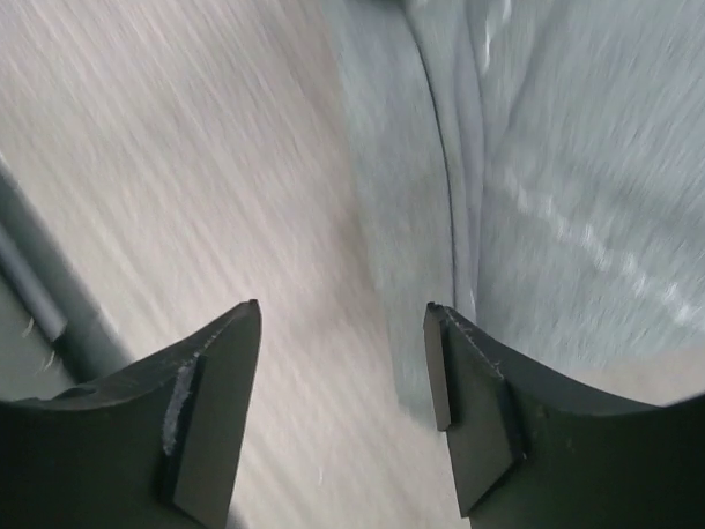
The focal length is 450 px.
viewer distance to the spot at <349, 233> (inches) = 9.0
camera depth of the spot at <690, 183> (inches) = 8.1
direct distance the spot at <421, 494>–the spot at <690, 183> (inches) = 8.2
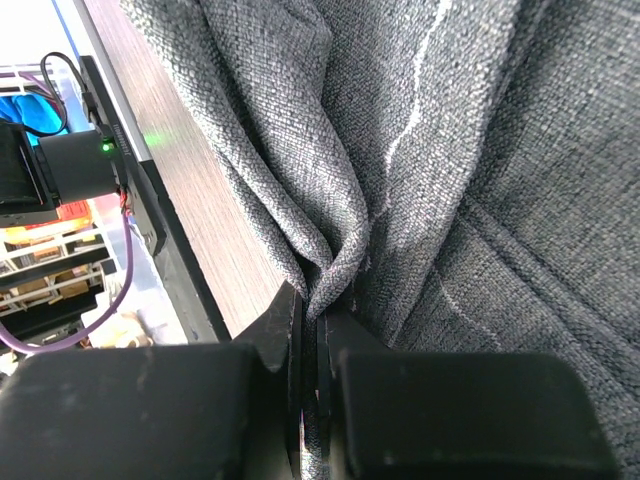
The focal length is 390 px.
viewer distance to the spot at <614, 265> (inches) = 2.8
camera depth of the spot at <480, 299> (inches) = 3.8
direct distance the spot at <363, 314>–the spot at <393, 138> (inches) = 2.2
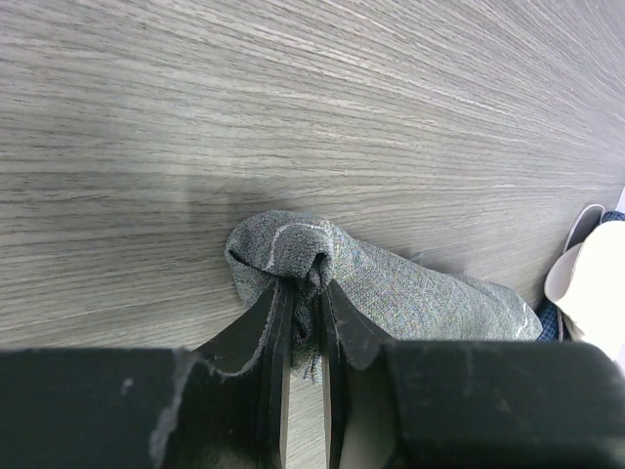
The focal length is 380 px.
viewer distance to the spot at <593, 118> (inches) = 15.9
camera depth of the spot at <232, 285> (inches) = 6.1
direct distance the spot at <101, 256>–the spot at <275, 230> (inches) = 2.3
